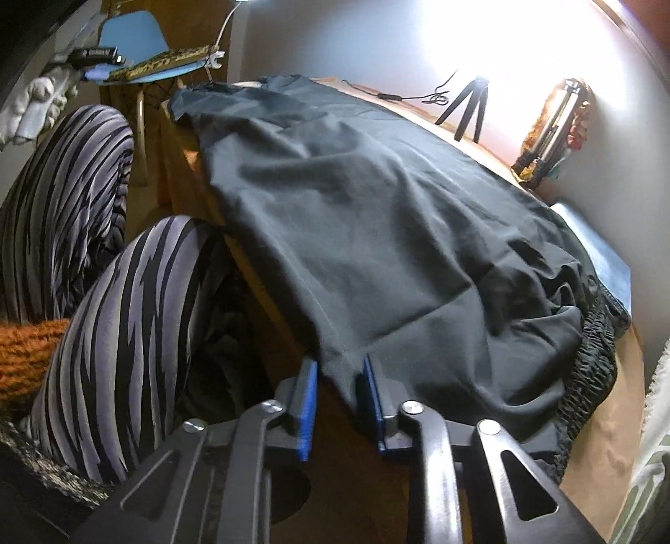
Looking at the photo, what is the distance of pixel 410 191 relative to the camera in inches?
8.01

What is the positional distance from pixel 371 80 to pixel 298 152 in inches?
28.82

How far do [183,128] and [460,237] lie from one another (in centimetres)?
38.3

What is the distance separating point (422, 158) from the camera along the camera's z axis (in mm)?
292

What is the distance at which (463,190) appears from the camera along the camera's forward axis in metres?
0.263

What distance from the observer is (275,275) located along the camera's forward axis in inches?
5.30

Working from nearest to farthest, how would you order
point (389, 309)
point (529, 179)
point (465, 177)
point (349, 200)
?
point (389, 309), point (349, 200), point (465, 177), point (529, 179)

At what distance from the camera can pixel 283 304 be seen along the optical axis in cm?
12.9

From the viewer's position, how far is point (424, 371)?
0.126 metres

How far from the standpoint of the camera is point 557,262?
0.226 meters

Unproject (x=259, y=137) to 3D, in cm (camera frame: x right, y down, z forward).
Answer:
(-8.2, -15.9, 23.5)

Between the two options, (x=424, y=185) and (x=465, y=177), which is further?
(x=465, y=177)

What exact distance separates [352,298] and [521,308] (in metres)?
0.133

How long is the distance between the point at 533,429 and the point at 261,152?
32.4cm

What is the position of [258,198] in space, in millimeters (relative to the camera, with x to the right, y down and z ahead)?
(-60, -68, 185)

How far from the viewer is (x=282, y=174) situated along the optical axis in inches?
8.29

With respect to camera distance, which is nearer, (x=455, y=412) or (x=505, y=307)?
(x=455, y=412)

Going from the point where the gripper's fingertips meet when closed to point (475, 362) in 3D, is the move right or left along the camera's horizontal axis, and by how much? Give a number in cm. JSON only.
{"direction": "right", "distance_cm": 7.8}

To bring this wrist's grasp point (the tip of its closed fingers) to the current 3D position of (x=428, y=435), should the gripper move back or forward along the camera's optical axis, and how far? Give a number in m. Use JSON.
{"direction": "back", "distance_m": 0.068}

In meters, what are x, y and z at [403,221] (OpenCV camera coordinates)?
(0.051, -0.049, 0.188)

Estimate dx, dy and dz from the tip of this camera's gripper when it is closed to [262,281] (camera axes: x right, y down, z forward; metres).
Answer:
(-0.043, -0.039, 0.012)

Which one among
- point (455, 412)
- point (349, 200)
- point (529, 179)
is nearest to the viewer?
point (455, 412)

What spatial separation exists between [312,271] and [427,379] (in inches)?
3.61

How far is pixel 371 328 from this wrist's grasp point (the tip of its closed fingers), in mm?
27

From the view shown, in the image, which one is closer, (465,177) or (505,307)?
(505,307)

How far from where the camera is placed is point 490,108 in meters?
0.449

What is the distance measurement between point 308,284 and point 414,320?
0.217 ft
